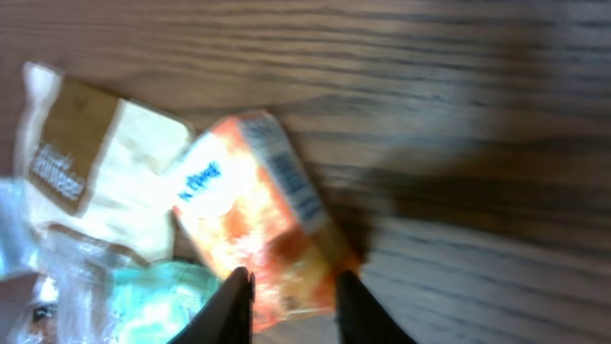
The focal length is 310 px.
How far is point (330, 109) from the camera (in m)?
0.113
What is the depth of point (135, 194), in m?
0.155
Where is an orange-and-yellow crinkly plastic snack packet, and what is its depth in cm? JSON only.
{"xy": [253, 218], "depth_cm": 10.7}
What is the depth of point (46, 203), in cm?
17.8
